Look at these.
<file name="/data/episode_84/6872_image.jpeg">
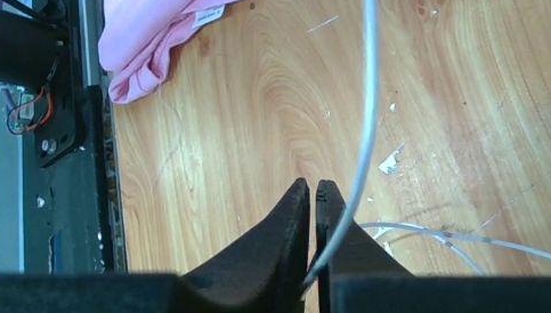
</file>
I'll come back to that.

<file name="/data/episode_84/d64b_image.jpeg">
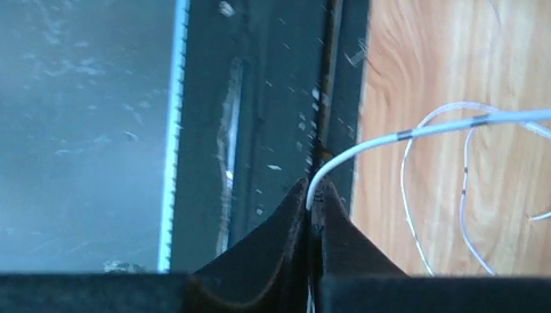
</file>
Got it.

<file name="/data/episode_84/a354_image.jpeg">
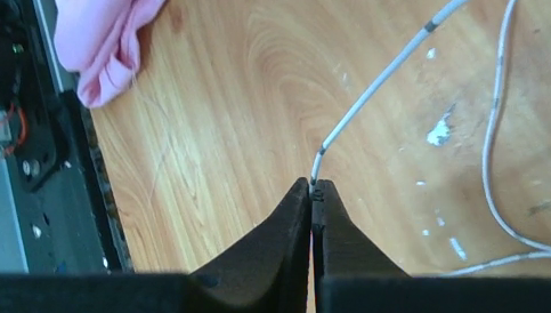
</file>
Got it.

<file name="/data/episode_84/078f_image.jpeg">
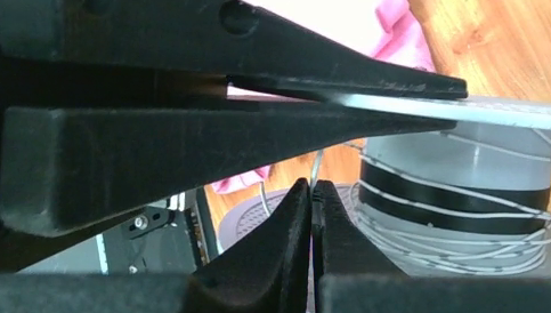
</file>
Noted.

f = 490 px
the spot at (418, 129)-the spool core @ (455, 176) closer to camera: spot at (418, 129)
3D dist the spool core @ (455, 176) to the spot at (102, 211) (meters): 0.121
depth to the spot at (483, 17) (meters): 0.354
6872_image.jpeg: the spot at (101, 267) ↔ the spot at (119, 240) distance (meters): 0.029
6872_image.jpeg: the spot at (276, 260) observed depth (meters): 0.087
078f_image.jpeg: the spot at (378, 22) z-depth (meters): 0.363
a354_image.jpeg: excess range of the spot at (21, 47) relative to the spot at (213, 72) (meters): 0.150
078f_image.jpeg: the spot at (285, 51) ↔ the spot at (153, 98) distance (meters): 0.031
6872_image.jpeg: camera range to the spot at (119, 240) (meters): 0.392
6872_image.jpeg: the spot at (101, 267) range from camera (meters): 0.402
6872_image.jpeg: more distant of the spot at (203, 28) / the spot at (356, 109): spot at (203, 28)
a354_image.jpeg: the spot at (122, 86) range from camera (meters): 0.314
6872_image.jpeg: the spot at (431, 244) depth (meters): 0.221
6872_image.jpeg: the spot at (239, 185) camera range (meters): 0.310
